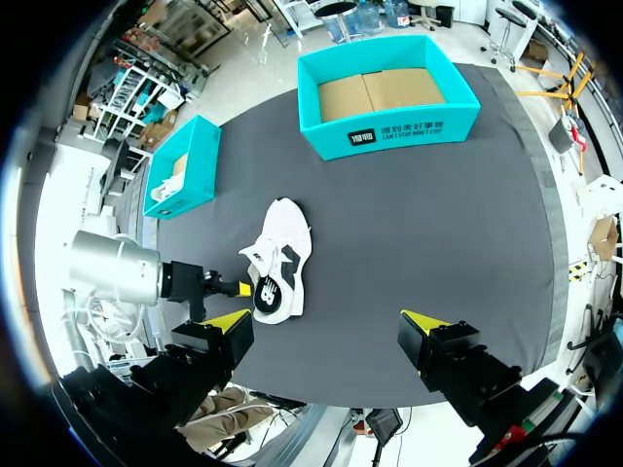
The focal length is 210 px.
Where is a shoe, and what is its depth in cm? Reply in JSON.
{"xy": [277, 257], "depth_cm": 41.4}
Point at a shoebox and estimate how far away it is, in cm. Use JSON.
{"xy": [382, 92], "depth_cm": 44.8}
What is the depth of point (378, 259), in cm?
43.2
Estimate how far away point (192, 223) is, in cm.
64.4
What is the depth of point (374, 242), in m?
0.437
